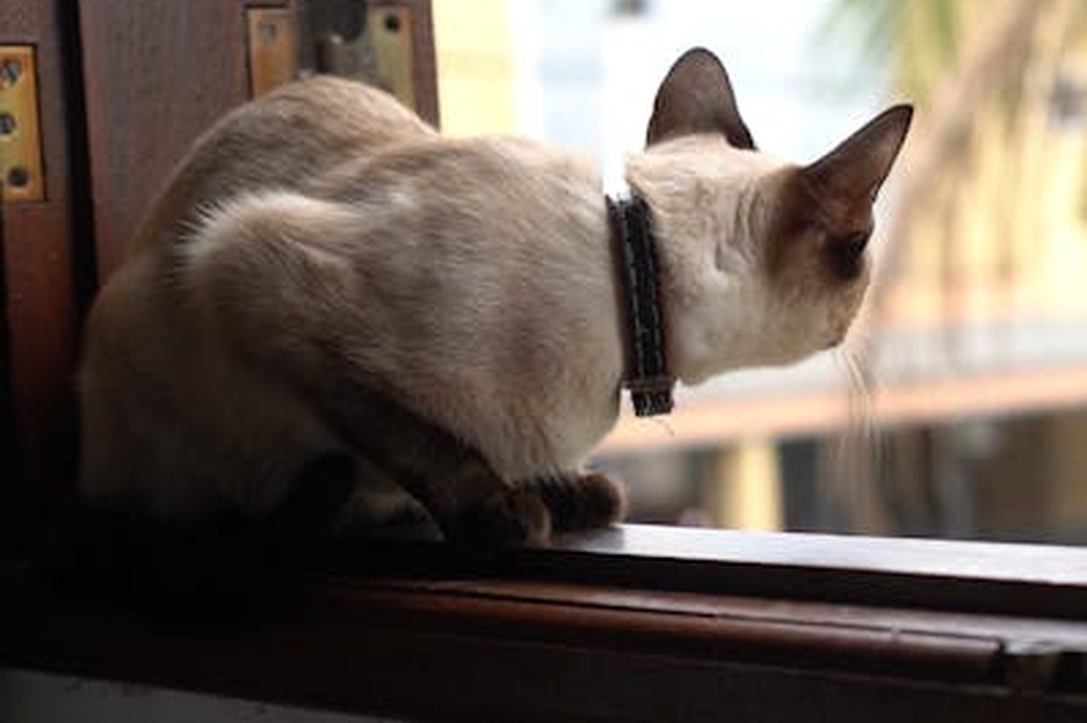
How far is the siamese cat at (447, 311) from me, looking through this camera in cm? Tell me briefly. About 107.0 cm.
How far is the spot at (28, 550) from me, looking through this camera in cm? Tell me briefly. About 119.9 cm.
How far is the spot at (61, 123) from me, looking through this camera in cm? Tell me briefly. About 118.8 cm.
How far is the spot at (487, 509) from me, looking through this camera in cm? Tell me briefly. About 107.6 cm.
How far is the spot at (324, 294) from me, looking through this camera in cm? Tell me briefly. About 107.8 cm.
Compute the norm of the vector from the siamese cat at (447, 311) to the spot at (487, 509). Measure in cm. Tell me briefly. Straight line: 7.7 cm.
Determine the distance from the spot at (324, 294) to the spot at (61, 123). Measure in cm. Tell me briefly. ~18.2 cm
